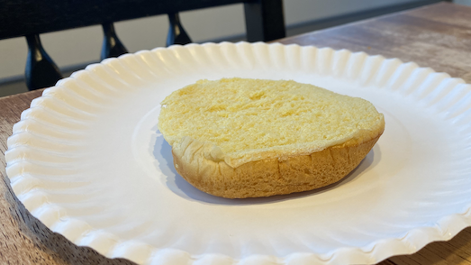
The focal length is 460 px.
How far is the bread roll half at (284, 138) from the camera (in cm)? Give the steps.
Edge pixels: (158, 128), (384, 128)
Physical span ~ 10.6 cm
Apparent span = 384 - 158 = 226 px
Distance = focal length * physical span / apparent span = 460 * 10.6 / 226 = 21.6 cm
